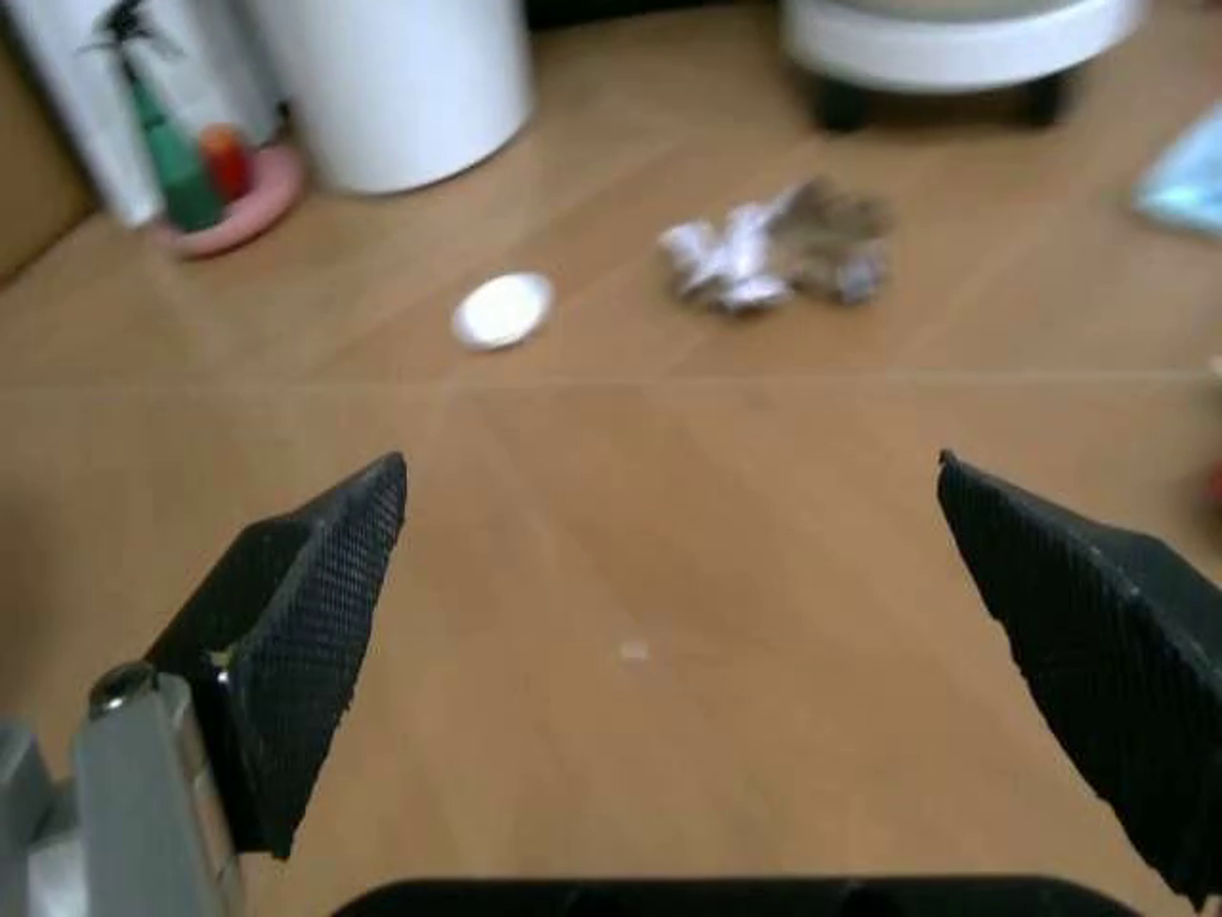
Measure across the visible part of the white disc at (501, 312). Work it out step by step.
Actual size ~ 11.1 cm
Opposite edges: (454, 336), (550, 288)
Size in pixels = sqrt((550 - 454)**2 + (336 - 288)**2) = 107 px
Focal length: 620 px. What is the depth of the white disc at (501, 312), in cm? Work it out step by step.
Distance from the camera = focal length * actual size / size in pixels = 620 * 11.1 / 107 = 64.3 cm
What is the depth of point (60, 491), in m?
0.64
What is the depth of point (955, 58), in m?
0.66
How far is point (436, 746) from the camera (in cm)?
41.1
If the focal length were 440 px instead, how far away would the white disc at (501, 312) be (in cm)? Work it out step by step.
Distance from the camera = focal length * actual size / size in pixels = 440 * 11.1 / 107 = 45.6 cm
